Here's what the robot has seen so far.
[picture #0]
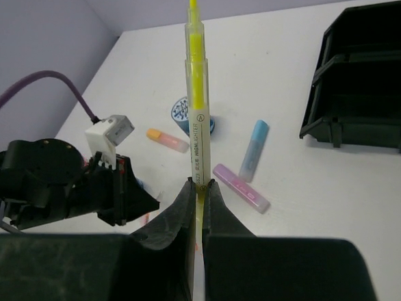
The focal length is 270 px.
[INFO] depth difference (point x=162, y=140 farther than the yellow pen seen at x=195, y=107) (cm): 47
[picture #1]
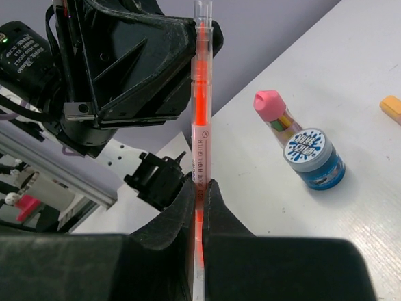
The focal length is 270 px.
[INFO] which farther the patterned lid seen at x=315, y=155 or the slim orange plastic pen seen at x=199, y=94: patterned lid
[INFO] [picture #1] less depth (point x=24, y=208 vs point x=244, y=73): point x=244, y=73
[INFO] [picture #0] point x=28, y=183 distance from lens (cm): 27
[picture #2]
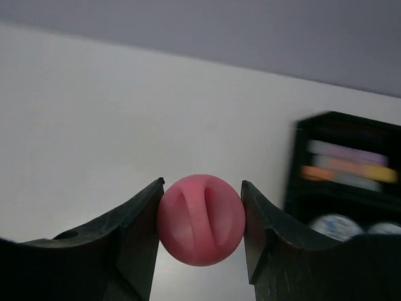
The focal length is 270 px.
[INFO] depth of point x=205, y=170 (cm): 43
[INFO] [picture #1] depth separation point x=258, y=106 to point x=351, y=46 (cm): 13
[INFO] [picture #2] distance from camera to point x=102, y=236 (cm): 8
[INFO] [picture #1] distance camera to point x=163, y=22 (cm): 13
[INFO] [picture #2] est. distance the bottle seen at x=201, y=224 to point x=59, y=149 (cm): 42
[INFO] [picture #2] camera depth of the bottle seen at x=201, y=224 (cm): 11
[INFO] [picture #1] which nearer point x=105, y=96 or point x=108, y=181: point x=105, y=96
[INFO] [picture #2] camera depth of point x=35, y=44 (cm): 56
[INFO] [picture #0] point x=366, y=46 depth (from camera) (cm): 48
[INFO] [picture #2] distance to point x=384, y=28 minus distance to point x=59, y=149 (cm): -7
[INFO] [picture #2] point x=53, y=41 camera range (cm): 57
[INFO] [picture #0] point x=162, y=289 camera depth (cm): 6
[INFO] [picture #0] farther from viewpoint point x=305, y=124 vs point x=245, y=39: point x=245, y=39
